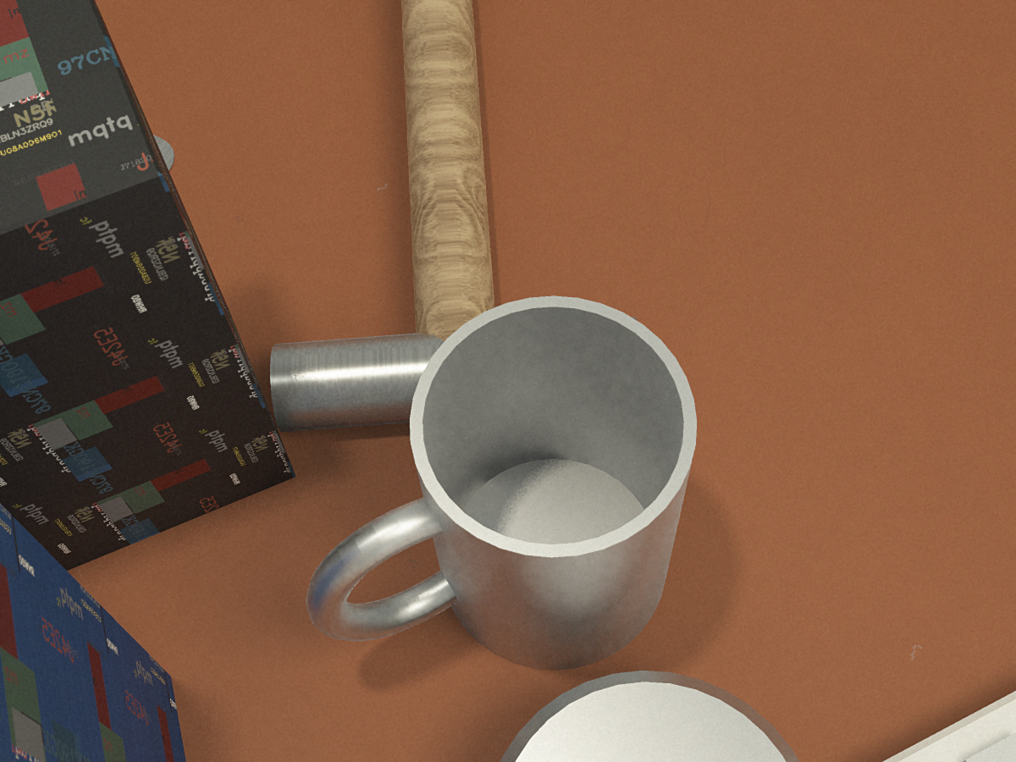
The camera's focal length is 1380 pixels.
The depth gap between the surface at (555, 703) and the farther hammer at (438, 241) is 7.2 cm.
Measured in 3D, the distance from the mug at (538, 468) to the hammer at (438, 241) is 7.7 cm.
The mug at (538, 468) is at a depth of 41.6 cm.
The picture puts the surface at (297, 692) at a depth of 39.2 cm.
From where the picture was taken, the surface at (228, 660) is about 39.7 cm away.
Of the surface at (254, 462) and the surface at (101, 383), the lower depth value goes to the surface at (101, 383).
